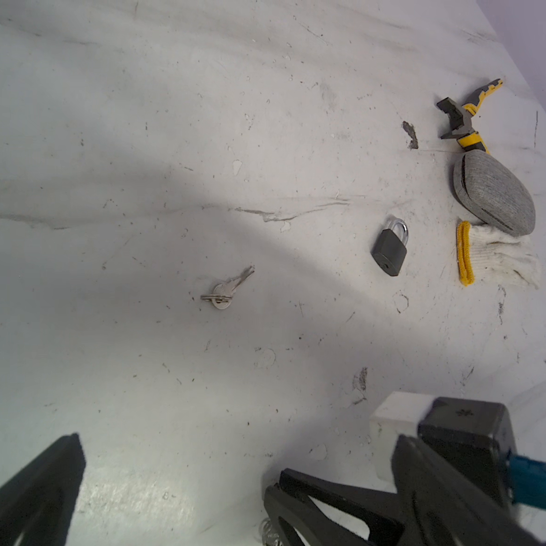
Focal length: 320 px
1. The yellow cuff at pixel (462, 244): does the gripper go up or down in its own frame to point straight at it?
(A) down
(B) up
A
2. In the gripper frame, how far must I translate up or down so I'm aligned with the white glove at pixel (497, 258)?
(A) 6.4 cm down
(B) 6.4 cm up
A
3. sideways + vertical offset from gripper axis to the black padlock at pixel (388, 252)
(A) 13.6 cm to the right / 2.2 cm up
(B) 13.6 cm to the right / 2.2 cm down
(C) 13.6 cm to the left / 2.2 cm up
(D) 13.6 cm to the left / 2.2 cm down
B
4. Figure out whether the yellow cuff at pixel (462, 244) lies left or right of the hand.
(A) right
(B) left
A
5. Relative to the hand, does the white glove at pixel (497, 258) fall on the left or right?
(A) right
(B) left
A
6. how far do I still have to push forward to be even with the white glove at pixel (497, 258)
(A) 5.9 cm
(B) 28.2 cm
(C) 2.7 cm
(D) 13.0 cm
B
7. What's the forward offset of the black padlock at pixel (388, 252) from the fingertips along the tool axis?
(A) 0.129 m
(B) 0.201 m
B
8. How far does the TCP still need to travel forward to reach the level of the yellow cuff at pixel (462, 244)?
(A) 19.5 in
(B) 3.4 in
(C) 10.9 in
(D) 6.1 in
C
